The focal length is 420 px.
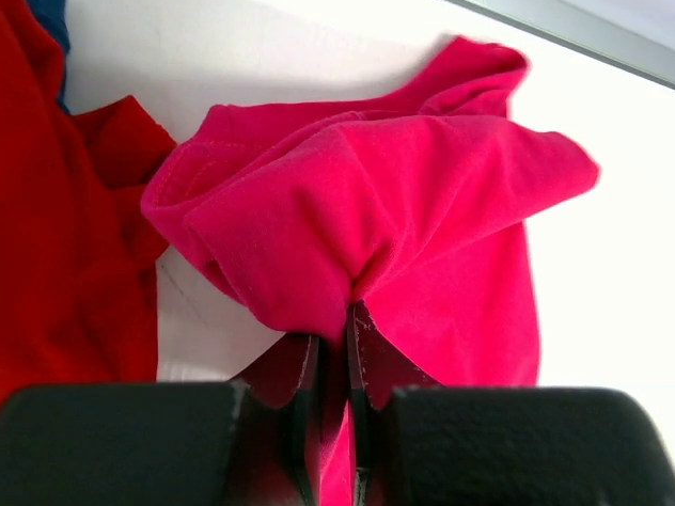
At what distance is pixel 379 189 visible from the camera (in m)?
0.148

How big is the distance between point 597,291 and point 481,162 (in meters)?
0.194

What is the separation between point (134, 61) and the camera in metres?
0.194

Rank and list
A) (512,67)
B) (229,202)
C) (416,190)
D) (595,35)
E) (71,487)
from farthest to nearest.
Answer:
1. (595,35)
2. (512,67)
3. (416,190)
4. (229,202)
5. (71,487)

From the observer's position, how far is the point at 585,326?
312mm

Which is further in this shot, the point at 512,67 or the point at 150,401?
the point at 512,67

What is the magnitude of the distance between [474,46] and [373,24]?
5.8cm

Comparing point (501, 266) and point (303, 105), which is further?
point (501, 266)

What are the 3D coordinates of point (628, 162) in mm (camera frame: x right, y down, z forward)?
(206, -64, 293)

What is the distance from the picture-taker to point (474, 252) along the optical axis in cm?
23.3

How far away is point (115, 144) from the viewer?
0.182 meters

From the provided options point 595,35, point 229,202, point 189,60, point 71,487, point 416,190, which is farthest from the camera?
point 595,35

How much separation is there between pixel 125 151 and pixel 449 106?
159 millimetres

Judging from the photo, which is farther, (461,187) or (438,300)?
(438,300)

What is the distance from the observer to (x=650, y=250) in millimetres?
317

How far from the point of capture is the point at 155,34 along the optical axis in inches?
7.67

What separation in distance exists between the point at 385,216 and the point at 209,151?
8.8 cm

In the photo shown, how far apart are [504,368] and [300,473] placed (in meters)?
0.211

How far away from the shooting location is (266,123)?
0.661 ft

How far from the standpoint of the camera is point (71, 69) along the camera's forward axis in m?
0.189

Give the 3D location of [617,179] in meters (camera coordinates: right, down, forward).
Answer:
(0.199, -0.052, 0.292)

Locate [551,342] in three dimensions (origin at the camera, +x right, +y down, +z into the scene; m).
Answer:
(0.158, 0.066, 0.305)

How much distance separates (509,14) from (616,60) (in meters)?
0.089
